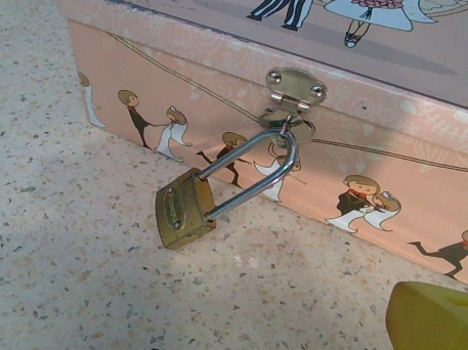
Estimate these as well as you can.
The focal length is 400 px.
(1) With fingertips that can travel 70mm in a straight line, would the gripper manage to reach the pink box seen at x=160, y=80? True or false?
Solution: False
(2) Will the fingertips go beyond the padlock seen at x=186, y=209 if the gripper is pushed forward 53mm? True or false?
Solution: False
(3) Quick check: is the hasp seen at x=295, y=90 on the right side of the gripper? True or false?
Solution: True
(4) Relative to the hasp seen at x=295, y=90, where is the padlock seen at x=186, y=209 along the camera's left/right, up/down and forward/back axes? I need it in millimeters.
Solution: left by 40; down by 48; forward by 27
